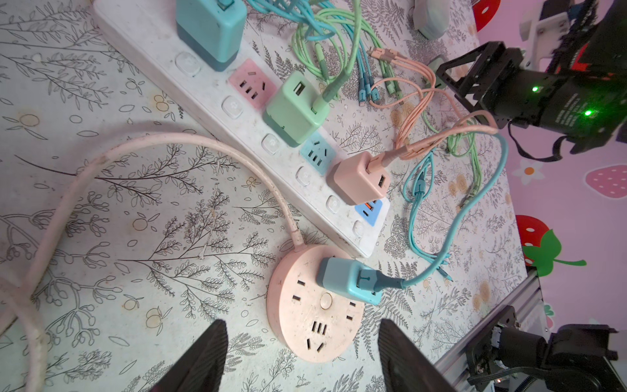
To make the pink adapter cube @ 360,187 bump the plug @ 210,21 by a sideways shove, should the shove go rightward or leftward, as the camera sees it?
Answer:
leftward
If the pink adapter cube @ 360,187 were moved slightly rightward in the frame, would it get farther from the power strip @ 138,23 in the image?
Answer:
yes
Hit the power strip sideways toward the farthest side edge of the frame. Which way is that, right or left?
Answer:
right
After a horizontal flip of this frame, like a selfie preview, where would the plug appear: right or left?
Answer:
right
